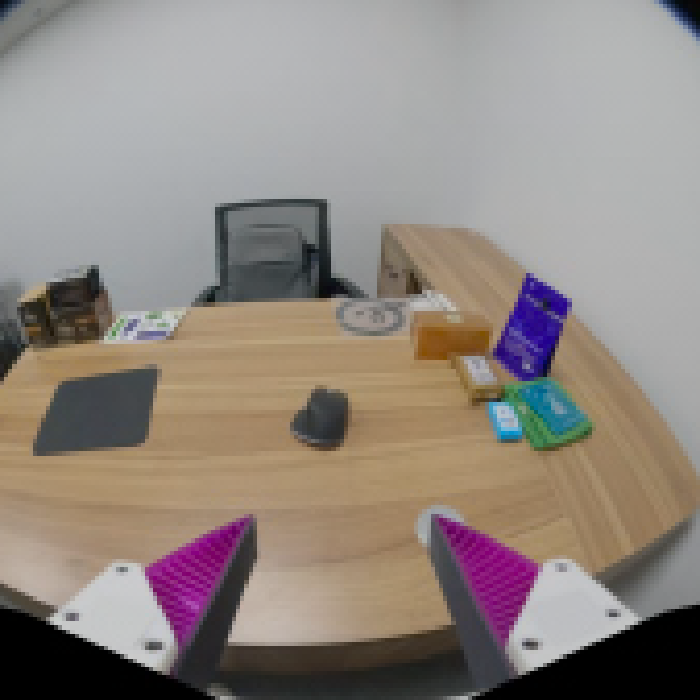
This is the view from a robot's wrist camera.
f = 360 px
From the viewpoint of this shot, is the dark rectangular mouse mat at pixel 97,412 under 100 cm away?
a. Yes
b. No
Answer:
a
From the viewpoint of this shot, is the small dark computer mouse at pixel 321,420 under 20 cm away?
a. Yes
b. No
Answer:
b
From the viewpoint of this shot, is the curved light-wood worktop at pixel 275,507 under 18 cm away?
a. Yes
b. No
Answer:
b
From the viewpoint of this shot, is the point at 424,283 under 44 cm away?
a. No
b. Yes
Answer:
a
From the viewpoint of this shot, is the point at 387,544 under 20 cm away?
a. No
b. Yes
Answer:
a
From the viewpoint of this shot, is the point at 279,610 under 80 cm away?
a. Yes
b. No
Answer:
a
